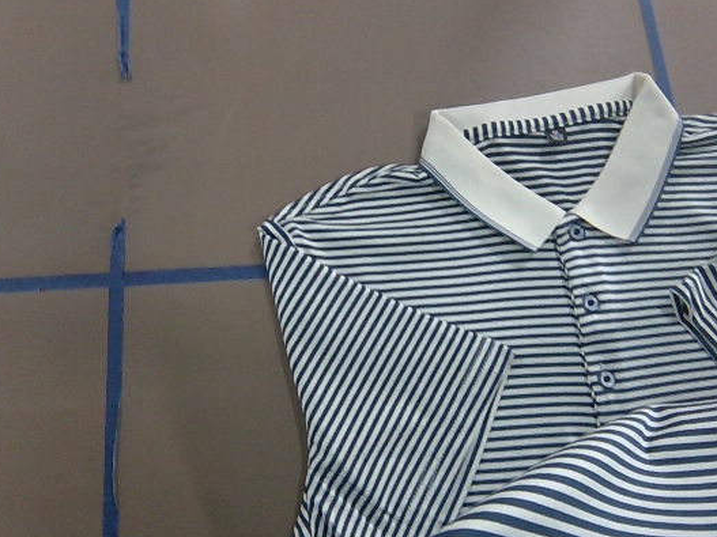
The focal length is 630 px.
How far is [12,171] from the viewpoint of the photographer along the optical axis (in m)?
0.448

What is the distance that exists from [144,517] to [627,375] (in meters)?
0.322

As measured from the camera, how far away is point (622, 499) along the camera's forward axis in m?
0.249

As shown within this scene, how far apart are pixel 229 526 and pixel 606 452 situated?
236mm

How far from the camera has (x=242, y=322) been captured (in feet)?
1.388

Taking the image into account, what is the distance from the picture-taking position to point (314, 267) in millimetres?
425

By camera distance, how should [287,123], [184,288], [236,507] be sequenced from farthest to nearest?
[287,123]
[184,288]
[236,507]

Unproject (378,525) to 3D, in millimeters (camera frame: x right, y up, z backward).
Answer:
(12, -157, -381)

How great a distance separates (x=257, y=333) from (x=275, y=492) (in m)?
0.103

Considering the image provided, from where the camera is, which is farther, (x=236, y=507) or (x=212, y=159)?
(x=212, y=159)

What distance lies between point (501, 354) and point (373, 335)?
0.085 meters

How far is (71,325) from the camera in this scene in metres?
0.420

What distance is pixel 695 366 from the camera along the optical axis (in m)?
0.419

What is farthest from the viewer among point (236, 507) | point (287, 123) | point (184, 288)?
point (287, 123)

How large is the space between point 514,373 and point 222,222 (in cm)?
22.3

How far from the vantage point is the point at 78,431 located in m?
0.401

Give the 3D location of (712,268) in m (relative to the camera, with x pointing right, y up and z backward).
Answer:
(0.241, 0.000, -0.430)

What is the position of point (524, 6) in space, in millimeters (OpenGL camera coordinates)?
(128, 202, -495)

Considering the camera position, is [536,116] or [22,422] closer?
[22,422]

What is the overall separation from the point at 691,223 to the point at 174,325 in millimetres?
364

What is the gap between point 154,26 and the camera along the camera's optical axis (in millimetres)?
481

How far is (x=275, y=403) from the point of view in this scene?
408mm

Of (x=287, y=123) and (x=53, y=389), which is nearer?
(x=53, y=389)
